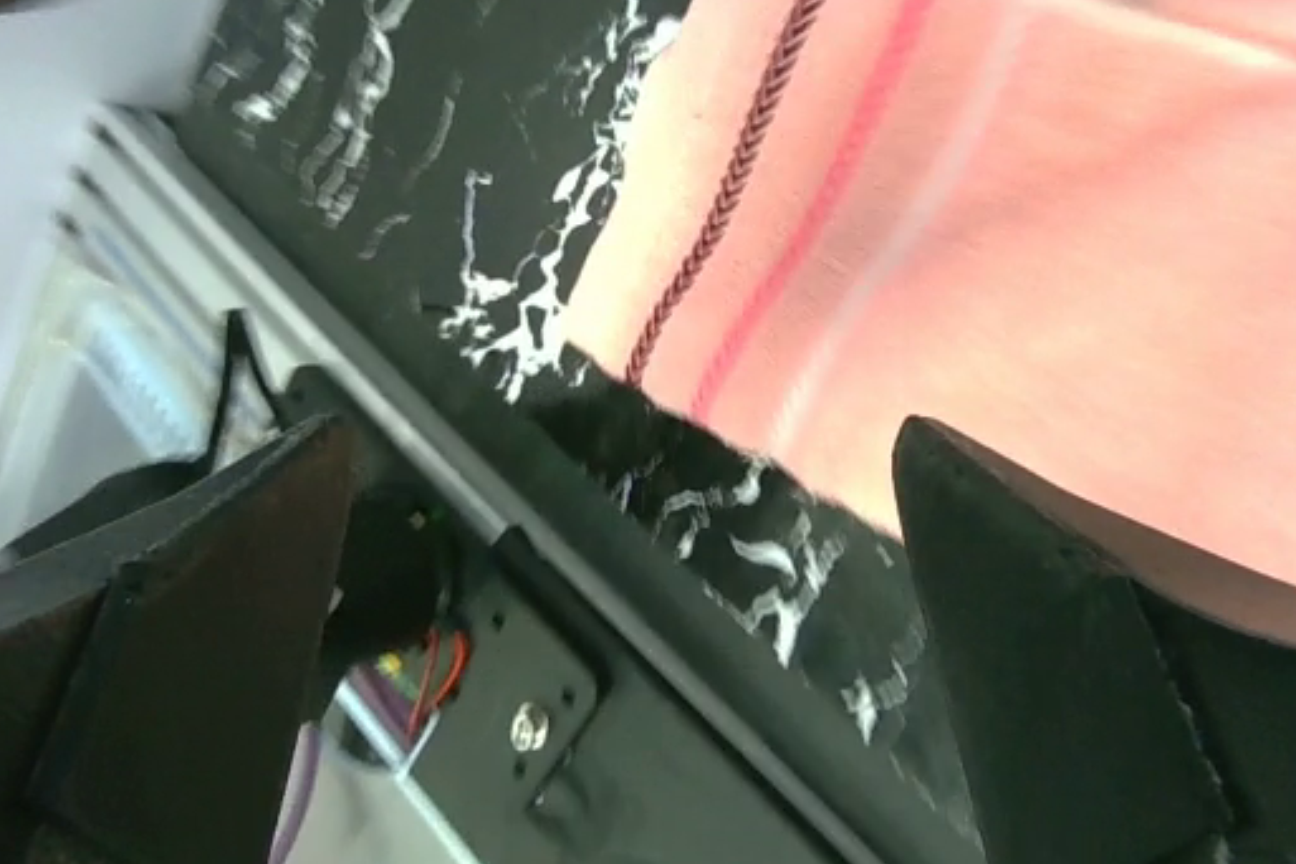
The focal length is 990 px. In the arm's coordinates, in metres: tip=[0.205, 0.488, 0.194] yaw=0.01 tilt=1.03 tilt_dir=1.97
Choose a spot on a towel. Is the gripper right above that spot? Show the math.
Towel: pixel (1029, 147)
Spot straight below the gripper: (948, 399)
Error right in the picture ≈ 0.031 m
Error up in the picture ≈ 0.069 m
Picture right, in the arm's axes = (cos(yaw), sin(yaw)) = (cos(0.01), sin(0.01)) = (1.000, 0.010)
Picture up, in the arm's axes = (-sin(yaw), cos(yaw)) = (-0.010, 1.000)
Move = error right × picture right + error up × picture up = 0.031 × (1.000, 0.010) + 0.069 × (-0.010, 1.000) = (0.030, 0.069) m
New position = tip + move = (0.205, 0.488) + (0.030, 0.069) = (0.235, 0.557) m
Distance to move = √(0.030² + 0.069²) = 0.075 m
Lined up (within 0.02 m)? 0.075 ≥ 0.02, so no
